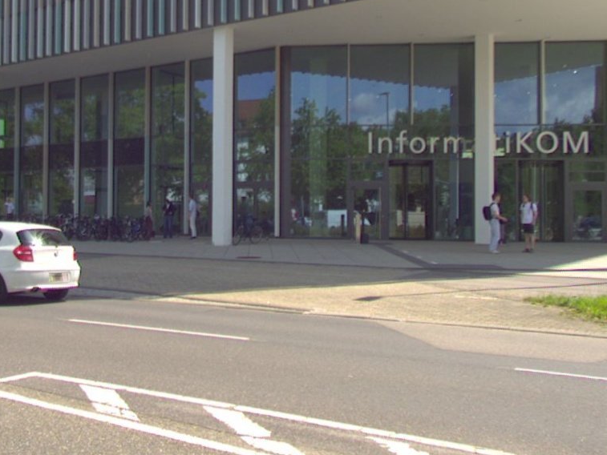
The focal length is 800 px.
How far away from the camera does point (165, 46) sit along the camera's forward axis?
3211cm

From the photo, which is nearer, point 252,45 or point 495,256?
point 495,256

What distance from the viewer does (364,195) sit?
33.3m

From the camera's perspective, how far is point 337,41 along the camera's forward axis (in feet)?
106

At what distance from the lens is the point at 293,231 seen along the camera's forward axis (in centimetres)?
3332

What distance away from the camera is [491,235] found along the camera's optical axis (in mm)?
27076

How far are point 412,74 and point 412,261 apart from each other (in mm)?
18268

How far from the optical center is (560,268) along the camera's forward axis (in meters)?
22.1

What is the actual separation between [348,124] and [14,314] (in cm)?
2286

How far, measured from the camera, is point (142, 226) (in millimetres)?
32733

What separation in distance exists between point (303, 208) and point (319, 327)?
21.8 metres

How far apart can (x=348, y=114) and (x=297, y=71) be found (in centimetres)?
639

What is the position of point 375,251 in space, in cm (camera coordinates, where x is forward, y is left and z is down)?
(2802, -233, 77)

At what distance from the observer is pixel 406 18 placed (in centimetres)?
2896

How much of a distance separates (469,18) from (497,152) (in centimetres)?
615

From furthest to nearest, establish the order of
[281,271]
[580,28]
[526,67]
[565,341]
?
1. [526,67]
2. [580,28]
3. [281,271]
4. [565,341]

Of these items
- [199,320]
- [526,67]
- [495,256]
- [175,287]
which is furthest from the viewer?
[526,67]

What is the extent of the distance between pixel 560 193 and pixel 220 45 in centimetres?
1481

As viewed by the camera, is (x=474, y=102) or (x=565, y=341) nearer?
(x=565, y=341)

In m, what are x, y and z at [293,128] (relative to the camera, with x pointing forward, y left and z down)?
(33.23, 0.48, -3.96)

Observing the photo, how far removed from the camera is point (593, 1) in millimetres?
27756

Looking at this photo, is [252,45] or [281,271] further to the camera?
[252,45]

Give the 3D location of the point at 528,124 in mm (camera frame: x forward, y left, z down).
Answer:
(33844, -8701, -4022)
